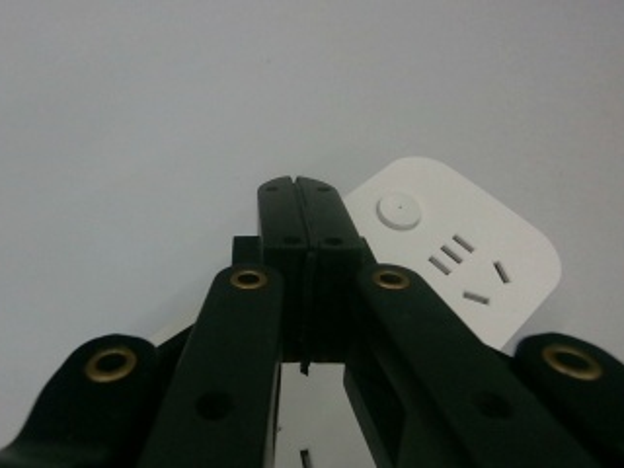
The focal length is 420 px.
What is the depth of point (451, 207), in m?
0.152
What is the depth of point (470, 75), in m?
0.242
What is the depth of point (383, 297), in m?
0.072
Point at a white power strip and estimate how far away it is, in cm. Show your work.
Location: (439, 229)
Edges: (371, 178), (537, 306)
Apparent size = √((537 - 371)² + (306 - 178)²) = 210 px
Physical size ≈ 6.9 cm
Distance = focal length × physical size / apparent size = 420 × 6.9 / 210 = 13.8 cm
